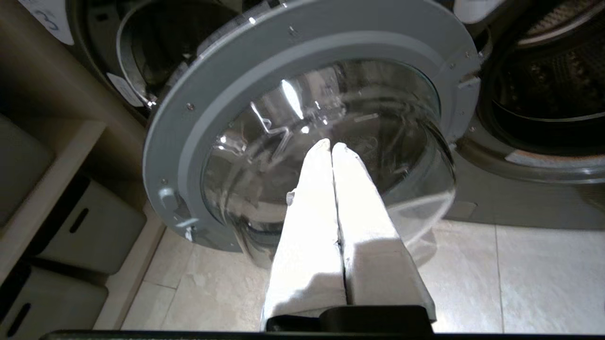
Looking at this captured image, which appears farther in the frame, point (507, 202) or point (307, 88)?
point (507, 202)

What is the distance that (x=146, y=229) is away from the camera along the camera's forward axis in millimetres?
1191

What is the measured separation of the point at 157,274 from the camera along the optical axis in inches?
44.48

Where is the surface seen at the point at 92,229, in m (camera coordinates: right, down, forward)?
(-0.680, 0.189, 0.980)

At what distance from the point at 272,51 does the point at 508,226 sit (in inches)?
38.60

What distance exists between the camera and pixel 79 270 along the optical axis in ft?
3.51

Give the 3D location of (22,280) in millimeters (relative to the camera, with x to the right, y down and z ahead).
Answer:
(-748, 293, 807)

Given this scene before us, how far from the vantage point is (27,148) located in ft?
2.60

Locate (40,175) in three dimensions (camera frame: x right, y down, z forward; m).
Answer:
(-0.721, 0.014, 0.833)

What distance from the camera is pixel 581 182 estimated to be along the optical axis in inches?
27.55

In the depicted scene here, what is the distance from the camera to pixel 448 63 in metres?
0.42

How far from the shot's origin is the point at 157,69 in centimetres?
64.2

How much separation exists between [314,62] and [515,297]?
3.014 ft

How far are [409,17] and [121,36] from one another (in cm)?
51.4

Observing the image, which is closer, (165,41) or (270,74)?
(270,74)

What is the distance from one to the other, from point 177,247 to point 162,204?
32.76 inches

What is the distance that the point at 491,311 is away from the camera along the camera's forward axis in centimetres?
85.1

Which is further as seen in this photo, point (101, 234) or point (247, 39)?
point (101, 234)

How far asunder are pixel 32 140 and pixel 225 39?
2.732 feet

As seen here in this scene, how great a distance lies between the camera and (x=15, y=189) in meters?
0.78

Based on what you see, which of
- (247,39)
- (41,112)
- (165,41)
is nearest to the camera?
(247,39)

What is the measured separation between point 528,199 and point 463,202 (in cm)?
15.4

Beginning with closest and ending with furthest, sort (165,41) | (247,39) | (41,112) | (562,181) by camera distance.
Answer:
(247,39) → (165,41) → (562,181) → (41,112)
